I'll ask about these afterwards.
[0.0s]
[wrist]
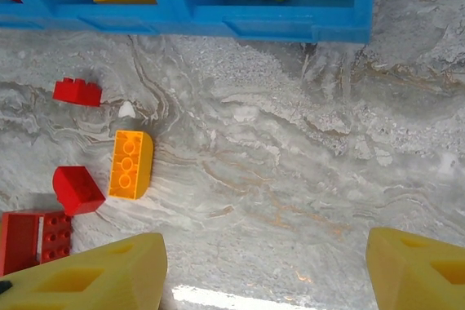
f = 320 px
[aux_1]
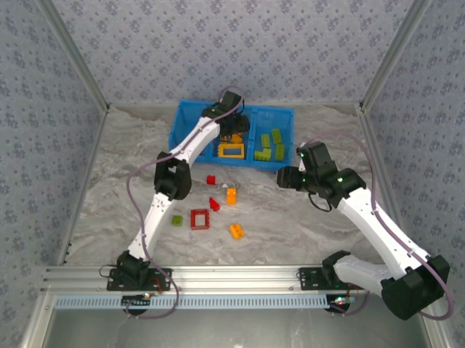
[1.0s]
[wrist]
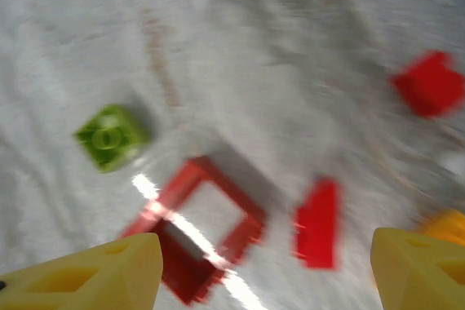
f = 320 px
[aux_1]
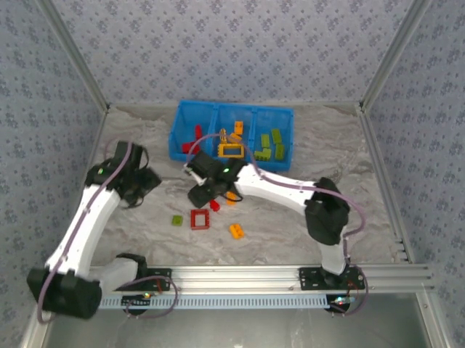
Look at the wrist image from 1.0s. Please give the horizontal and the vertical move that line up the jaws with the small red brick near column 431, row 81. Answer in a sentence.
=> That's 8.9 cm right and 2.1 cm up.
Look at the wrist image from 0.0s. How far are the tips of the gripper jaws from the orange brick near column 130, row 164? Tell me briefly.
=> 24.5 cm from the fingertips.
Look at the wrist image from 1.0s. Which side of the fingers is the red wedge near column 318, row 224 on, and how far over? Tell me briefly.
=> 3.0 cm right, roughly.
